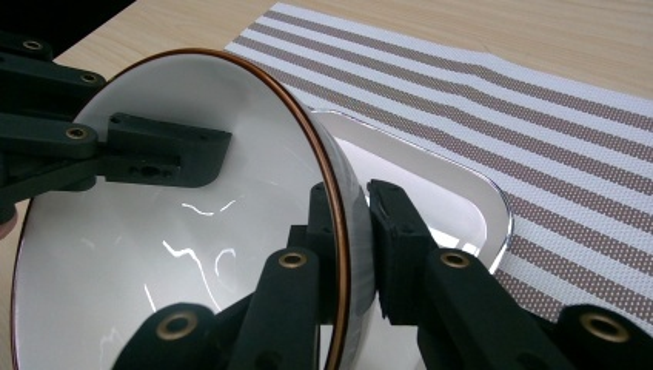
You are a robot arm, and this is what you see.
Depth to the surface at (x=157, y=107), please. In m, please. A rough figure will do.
Estimated at 0.11 m.
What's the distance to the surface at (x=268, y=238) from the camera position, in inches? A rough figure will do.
Estimated at 6 in.
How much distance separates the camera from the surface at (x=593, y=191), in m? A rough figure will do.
That's 0.19 m.
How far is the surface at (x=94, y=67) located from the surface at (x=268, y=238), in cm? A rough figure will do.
I get 34 cm.
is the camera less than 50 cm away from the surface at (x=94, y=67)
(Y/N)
Y
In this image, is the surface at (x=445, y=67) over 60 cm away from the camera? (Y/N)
N
